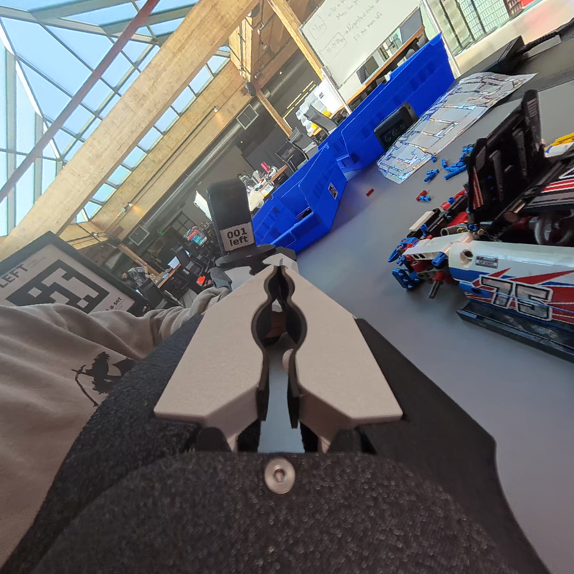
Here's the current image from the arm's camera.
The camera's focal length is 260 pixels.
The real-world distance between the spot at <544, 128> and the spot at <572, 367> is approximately 265 mm.
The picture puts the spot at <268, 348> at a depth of 343 mm.
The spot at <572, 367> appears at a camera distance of 123 mm.
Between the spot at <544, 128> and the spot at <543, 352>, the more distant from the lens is the spot at <544, 128>.
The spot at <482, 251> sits 146 mm from the camera.
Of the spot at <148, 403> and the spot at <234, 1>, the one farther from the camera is the spot at <234, 1>.
